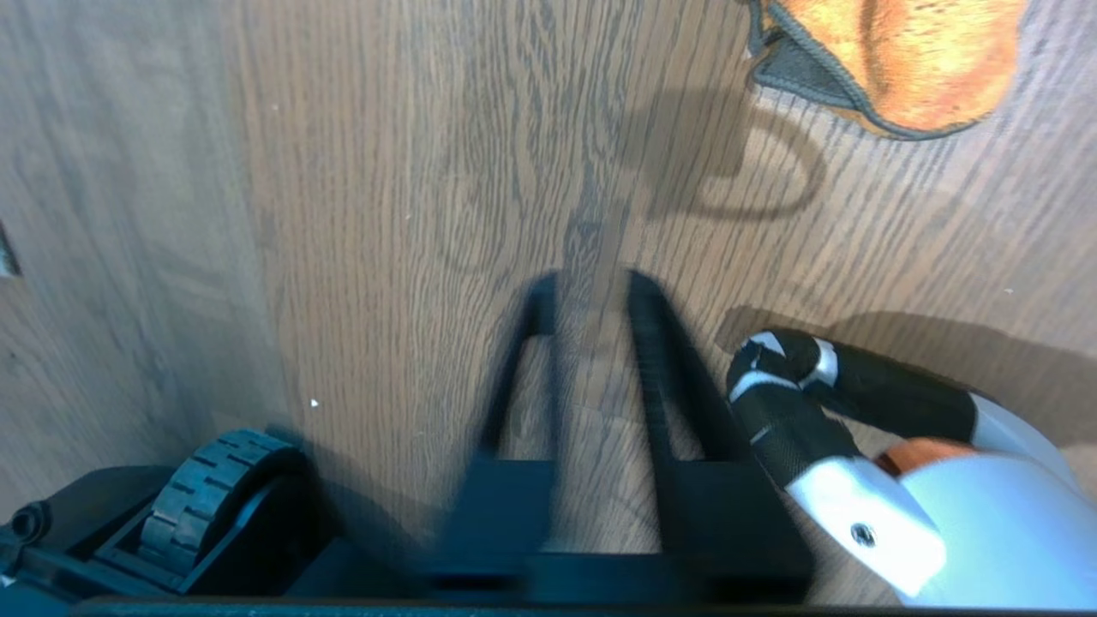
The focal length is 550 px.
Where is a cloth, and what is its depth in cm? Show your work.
Pixel: (892, 59)
Edge pixels: (752, 69), (1015, 69)
Apparent size = 1015 − 752 = 263 px
Actual size ≈ 9.8 cm
Depth = focal length × actual size ÷ apparent size = 550 × 9.8 ÷ 263 = 20.5 cm
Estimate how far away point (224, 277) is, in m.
0.43
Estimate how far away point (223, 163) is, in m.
0.38
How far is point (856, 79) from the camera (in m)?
0.21
